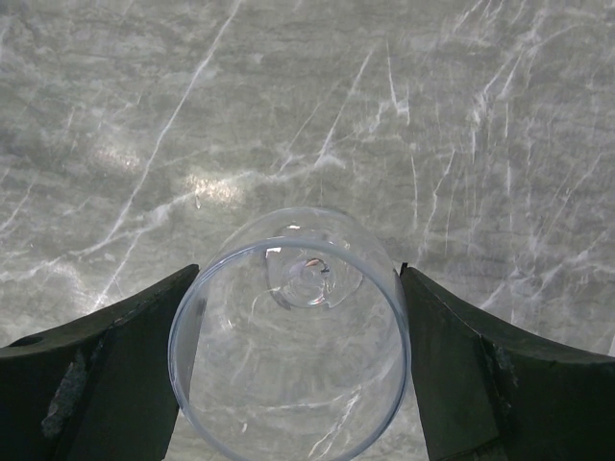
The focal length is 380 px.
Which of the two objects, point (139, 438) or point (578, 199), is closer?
point (139, 438)

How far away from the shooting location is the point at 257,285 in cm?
28.3

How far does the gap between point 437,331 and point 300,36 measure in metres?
0.270

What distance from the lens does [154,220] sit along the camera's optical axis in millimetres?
301

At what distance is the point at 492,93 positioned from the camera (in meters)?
0.291

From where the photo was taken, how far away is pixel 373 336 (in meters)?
0.284

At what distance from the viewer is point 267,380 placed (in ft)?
0.956

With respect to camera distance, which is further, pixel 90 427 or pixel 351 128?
pixel 351 128

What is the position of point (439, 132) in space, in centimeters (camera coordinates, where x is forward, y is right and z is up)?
(29.3, 9.7, 7.5)

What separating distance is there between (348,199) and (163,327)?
20.7 cm

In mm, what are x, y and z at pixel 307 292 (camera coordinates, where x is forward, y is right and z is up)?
(278, -6, -47)

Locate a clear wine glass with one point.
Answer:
(288,375)

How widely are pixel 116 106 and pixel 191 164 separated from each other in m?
0.078

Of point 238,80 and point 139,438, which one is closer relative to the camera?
point 139,438

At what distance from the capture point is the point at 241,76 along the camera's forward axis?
298 mm

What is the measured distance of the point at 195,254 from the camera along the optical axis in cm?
30.0

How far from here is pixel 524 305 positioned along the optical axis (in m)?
0.292

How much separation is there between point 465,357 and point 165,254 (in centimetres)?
26.6
